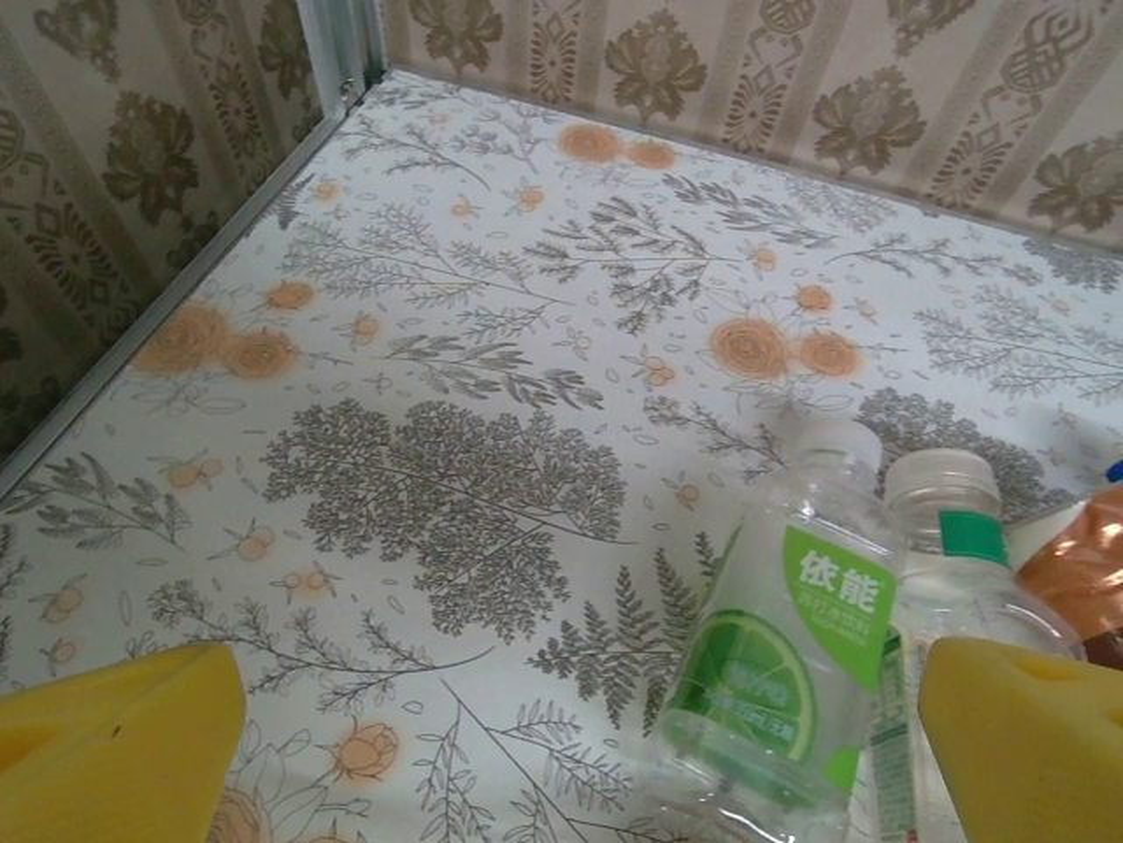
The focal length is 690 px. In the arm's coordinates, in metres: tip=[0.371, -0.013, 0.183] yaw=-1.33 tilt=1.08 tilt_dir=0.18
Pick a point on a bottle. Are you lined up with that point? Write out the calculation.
Bottle: pixel (758, 736)
Going straight down, the gripper lands at: (528, 812)
Offset right in the picture ≈ 0.064 m
Offset up in the picture ≈ 0.013 m
Picture right, in the arm's axes = (cos(yaw), sin(yaw)) = (cos(-1.33), sin(-1.33)) = (0.238, -0.971)
Picture up, in the arm's axes = (-sin(yaw), cos(yaw)) = (0.971, 0.238)
Move = offset right · picture right + offset up · picture up = 0.064 · (0.238, -0.971) + 0.013 · (0.971, 0.238) = (0.028, -0.059) m
Goal = tip + move = (0.371, -0.013) + (0.028, -0.059) = (0.399, -0.072) m
Length of the move = √(0.028² + (-0.059)²) = 0.065 m
Lined up (within 0.02 m)? 0.065 ≥ 0.02, so no
